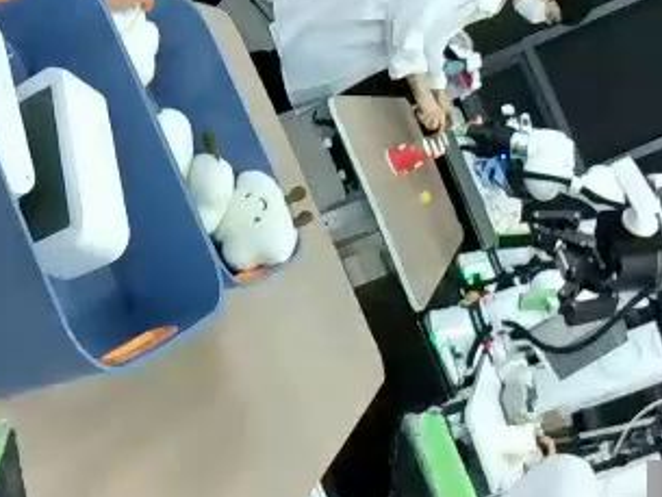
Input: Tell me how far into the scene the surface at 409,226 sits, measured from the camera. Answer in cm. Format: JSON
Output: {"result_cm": 228}
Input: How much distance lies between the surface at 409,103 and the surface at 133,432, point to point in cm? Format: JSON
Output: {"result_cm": 219}
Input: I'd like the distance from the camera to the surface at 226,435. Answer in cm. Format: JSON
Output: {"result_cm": 68}
